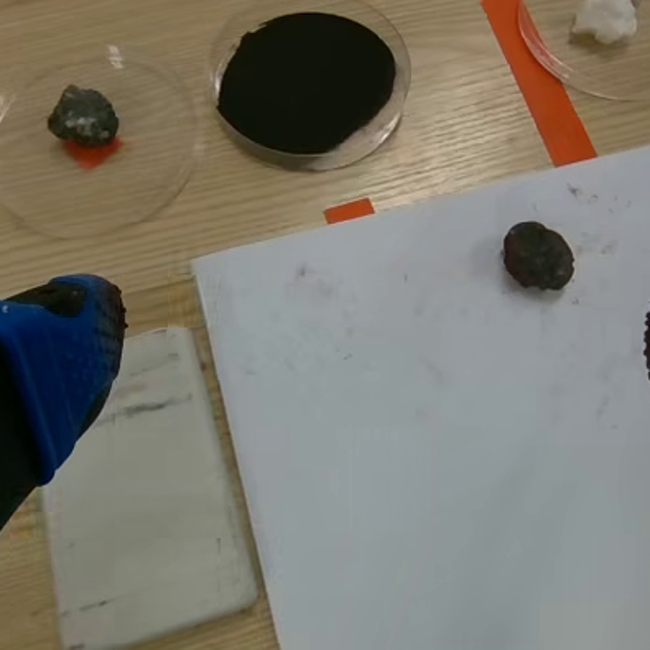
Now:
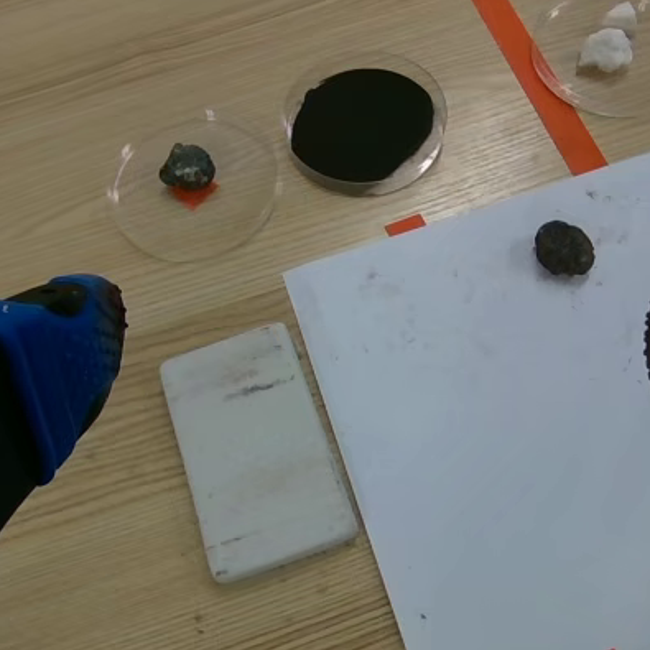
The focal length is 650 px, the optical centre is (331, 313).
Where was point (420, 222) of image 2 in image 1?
[367, 209]
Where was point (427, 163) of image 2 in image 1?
[381, 136]
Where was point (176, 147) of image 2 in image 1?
[69, 90]
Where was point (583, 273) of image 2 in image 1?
[558, 289]
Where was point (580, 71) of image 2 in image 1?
[573, 39]
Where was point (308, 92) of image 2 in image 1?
[245, 36]
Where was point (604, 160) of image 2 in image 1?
[593, 150]
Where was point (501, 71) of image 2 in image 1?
[480, 31]
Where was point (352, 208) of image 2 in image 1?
[286, 184]
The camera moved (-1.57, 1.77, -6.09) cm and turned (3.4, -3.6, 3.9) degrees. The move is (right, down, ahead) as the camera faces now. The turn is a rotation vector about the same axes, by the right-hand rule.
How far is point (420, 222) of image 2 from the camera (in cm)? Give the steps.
Same point in image 1: (367, 209)
Lens distortion: small
With the camera's turn undone = (367, 209) rotated by (-3.4, 3.6, -3.9) degrees = (402, 244)
Disparity in y = 244 - 222 = 22 px
Pixels from centre = 244 - 313 = -69 px
Depth = (focal length · move down - pixels from centre · move ahead) / disparity = (650 · 1.77 - (-69) · (-6.09)) / 22 = (1150.5 - 420.21) / 22 = 730.29 / 22 = 33.2 cm
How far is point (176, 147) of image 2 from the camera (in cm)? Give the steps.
Same point in image 1: (69, 90)
Lens distortion: small
With the camera's turn undone = (69, 90) rotated by (-3.4, 3.6, -3.9) degrees = (107, 153)
Disparity in x = 107 - 176 = -69 px
Pixels from centre = 107 - 331 = -224 px
Depth = (focal length · move right - pixels from centre · move ahead) / disparity = (650 · (-1.57) - (-224) · (-6.09)) / (-69) = (-1020.5 - 1364.16) / (-69) = -2384.66 / (-69) = 34.6 cm
